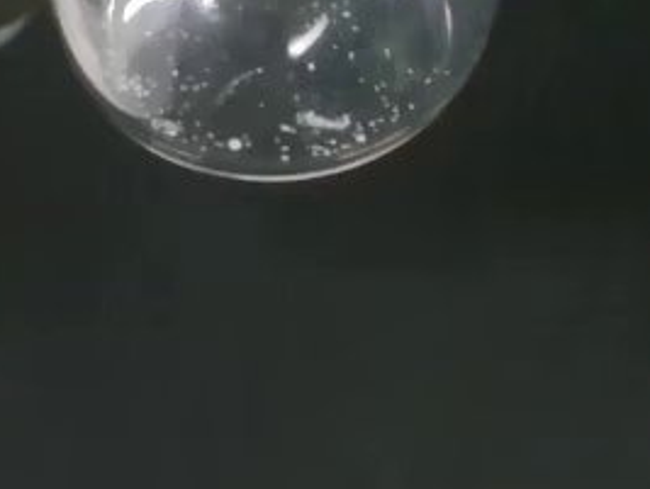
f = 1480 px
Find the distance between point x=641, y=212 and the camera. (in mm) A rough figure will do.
390mm
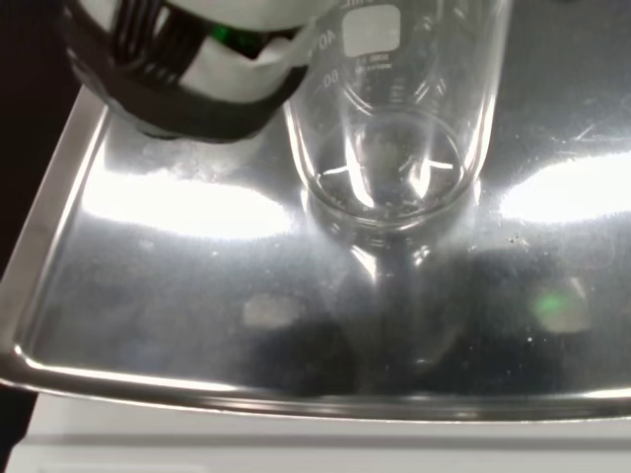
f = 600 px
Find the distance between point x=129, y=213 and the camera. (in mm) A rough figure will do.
165mm
